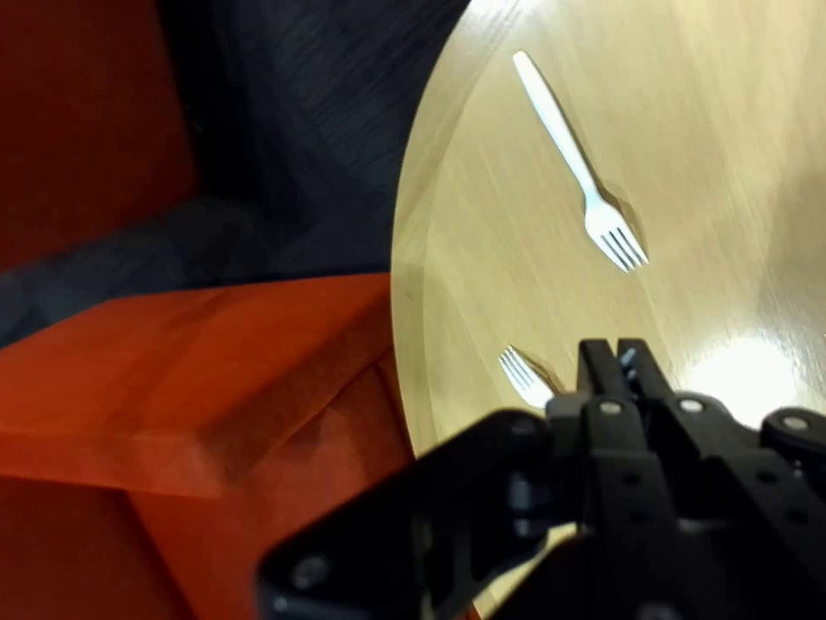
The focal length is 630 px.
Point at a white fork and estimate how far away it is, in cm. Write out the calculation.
Pixel: (604, 222)
Edge pixels: (520, 79), (631, 270)
Span in pixels = √((631 - 520)² + (270 - 79)²) = 221 px
Actual span ≈ 14.4 cm
Distance from the camera = focal length × actual span / span in pixels = 630 × 14.4 / 221 = 41.0 cm
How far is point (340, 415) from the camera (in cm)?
81.2
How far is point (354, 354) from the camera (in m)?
0.844
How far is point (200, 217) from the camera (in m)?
1.393
